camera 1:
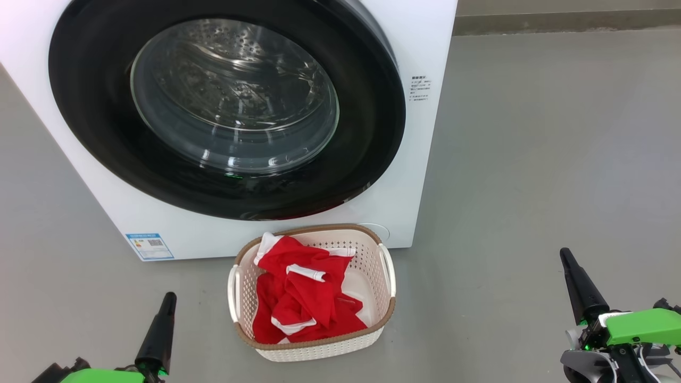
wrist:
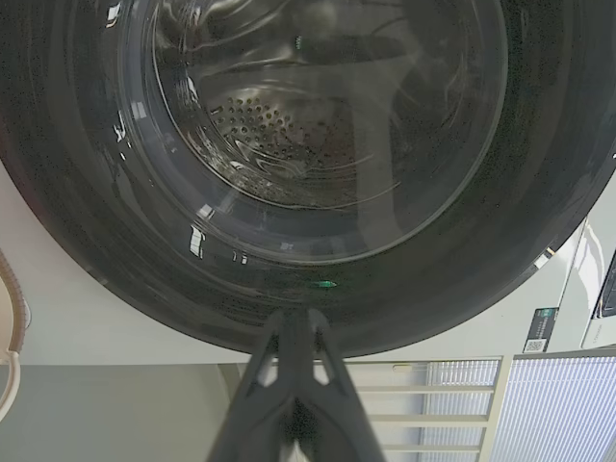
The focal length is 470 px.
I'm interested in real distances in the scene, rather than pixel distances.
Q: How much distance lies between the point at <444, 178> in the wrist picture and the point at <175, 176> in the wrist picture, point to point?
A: Approximately 24.5 cm
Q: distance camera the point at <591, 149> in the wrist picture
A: Approximately 34.1 cm
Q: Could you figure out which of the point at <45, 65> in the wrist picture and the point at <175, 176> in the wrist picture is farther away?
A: The point at <175, 176> in the wrist picture
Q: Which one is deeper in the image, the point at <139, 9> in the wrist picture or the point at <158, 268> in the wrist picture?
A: The point at <158, 268> in the wrist picture
